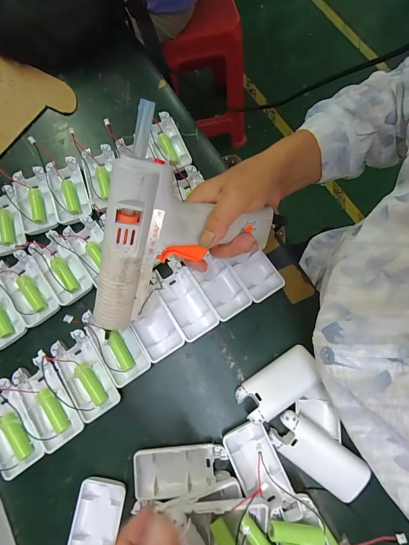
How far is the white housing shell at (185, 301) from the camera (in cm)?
34.0
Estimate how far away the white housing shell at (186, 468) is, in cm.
29.2
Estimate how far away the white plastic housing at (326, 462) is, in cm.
28.9
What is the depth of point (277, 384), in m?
0.300
